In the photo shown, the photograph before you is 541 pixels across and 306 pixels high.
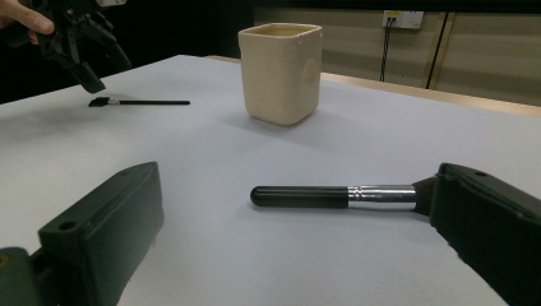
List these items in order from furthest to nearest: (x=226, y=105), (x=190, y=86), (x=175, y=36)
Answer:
1. (x=175, y=36)
2. (x=190, y=86)
3. (x=226, y=105)

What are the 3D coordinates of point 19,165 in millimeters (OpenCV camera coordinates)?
(-277, 13, 304)

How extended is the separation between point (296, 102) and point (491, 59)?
1304 mm

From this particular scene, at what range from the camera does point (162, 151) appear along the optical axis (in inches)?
12.49

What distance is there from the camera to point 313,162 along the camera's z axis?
0.931 feet

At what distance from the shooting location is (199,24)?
3.740 ft

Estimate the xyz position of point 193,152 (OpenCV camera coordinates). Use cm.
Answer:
(-8.6, -0.1, 31.1)

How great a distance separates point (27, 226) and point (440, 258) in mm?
318

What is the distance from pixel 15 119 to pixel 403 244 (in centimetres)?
53.4

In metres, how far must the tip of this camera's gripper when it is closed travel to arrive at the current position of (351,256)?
0.11

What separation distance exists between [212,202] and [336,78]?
0.41 m

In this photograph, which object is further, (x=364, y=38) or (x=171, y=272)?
(x=364, y=38)

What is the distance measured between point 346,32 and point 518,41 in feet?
2.34

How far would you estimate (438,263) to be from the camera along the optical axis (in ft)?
0.59

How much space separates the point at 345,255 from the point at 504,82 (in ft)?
4.75

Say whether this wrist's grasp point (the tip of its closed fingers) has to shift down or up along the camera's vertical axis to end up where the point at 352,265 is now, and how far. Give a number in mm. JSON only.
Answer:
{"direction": "down", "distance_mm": 67}

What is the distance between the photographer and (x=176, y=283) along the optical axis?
17.9 cm

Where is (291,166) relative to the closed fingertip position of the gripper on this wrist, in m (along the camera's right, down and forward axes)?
(0.013, 0.005, 0.168)

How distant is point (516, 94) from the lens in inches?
47.00

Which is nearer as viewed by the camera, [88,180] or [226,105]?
[88,180]

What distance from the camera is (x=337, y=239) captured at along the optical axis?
20.2 centimetres

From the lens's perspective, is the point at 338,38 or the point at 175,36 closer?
the point at 175,36

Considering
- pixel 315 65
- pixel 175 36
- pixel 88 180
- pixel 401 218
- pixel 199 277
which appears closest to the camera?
pixel 199 277

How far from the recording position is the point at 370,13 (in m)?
1.34

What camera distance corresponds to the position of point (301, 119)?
0.36 m

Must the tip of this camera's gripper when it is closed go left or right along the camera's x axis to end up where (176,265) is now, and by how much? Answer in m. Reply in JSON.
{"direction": "left", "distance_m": 0.073}

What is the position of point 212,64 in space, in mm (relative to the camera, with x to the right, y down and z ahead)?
(-126, -196, 611)
